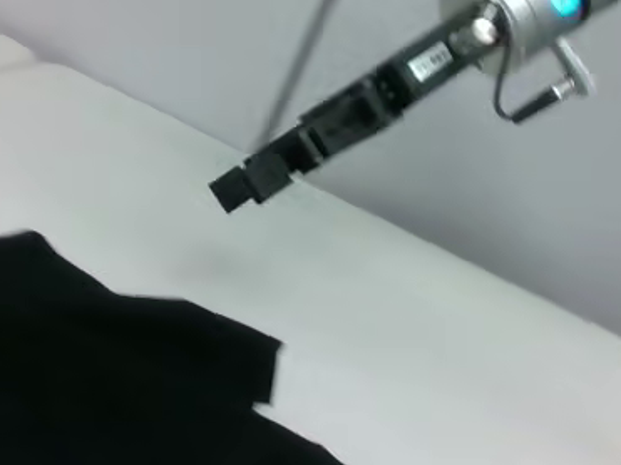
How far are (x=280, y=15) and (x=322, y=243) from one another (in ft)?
0.700

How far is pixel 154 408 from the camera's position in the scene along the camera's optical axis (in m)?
0.442

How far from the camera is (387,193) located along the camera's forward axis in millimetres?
856

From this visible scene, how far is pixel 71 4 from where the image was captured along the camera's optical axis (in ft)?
2.832

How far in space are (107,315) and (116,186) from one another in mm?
197

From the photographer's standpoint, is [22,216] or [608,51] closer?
[22,216]

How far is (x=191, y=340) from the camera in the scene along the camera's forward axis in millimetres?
507

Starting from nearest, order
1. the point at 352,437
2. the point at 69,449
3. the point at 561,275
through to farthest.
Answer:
the point at 69,449
the point at 352,437
the point at 561,275

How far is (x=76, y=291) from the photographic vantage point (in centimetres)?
50.4

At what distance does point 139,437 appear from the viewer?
1.386 feet

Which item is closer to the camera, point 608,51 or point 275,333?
point 275,333

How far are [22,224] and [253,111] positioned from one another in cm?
33.3

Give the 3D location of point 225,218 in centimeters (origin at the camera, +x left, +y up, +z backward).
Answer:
(5.9, 1.0, -70.2)

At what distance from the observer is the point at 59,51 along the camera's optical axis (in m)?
0.874

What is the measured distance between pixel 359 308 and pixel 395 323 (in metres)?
0.025

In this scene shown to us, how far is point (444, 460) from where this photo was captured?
1.732 feet

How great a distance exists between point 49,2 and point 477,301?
17.37 inches

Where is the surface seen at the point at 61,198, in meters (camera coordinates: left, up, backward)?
(0.153, 0.021, -0.619)

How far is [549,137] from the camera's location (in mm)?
819

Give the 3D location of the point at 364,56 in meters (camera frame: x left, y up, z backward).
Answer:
(-0.044, 0.145, -0.833)

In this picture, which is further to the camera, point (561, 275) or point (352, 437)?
point (561, 275)

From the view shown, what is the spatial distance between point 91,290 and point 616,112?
46.9 centimetres

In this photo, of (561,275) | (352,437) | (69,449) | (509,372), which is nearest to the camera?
(69,449)
